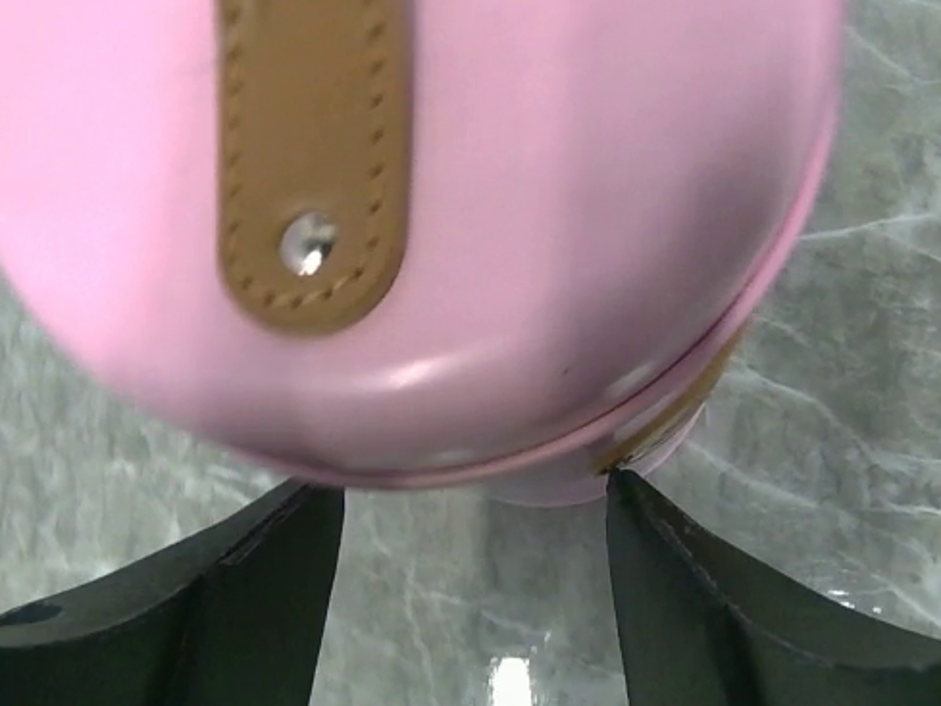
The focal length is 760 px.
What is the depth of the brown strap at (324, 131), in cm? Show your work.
True size ≈ 1.9 cm
Edge pixels: (219, 133), (408, 131)
Size in the image = √((408 - 219)² + (133 - 131)²) = 189 px
Distance from the camera = focal length × true size / size in the image = 760 × 1.9 / 189 = 7.6 cm
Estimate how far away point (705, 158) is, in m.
0.07
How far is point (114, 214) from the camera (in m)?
0.08
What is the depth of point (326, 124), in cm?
7.2
